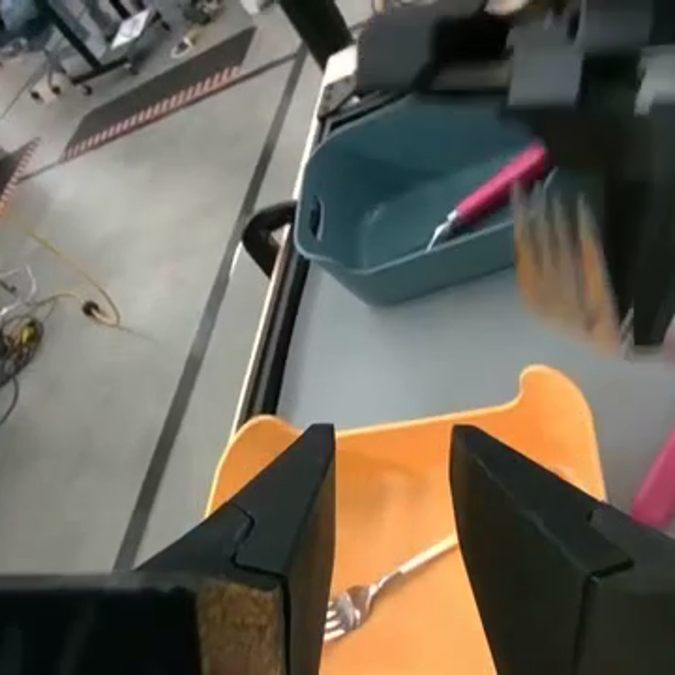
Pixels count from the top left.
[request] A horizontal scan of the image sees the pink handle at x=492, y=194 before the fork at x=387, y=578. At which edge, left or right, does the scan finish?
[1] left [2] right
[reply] [1]
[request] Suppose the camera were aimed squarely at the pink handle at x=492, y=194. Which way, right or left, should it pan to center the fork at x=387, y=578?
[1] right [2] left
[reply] [2]
